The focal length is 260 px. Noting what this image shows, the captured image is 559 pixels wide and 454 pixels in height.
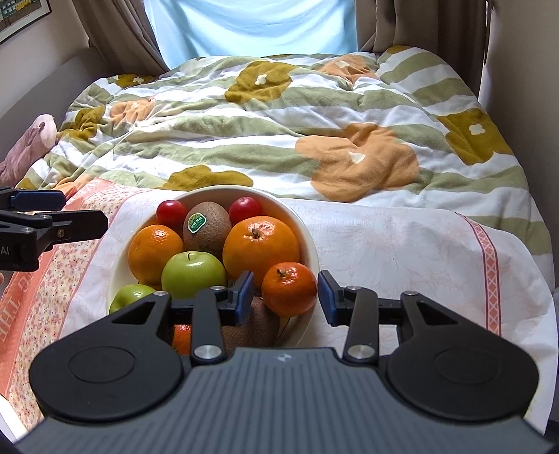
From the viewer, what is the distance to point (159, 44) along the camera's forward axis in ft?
3.952

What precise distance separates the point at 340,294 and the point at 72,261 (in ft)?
1.220

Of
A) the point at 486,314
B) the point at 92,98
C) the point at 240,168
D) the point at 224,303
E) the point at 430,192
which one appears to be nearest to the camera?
the point at 224,303

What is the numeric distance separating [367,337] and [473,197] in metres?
0.509

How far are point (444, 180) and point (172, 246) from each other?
1.718ft

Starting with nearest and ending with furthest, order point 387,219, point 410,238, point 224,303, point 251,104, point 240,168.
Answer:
point 224,303
point 410,238
point 387,219
point 240,168
point 251,104

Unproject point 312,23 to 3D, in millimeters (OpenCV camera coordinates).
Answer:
(151, -974, 1046)

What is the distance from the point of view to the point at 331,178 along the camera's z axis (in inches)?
20.99

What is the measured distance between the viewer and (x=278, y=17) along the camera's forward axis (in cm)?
105.1

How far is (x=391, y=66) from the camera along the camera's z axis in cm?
79.3

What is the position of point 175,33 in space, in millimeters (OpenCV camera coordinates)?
(-639, -1091, 1174)

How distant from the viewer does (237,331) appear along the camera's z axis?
16.1 centimetres

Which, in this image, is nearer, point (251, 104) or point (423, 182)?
point (423, 182)

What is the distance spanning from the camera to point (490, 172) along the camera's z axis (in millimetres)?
442

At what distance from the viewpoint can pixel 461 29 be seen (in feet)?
2.267

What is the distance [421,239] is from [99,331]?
25.4 centimetres

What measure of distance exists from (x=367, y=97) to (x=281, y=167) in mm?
335

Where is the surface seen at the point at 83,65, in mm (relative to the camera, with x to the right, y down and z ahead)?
(-1181, -892, 996)

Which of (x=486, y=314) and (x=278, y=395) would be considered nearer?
(x=278, y=395)

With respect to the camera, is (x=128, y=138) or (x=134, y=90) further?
(x=134, y=90)

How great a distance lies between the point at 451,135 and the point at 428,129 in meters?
0.083

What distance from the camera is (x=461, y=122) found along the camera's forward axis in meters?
0.580

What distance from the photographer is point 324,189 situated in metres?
0.518
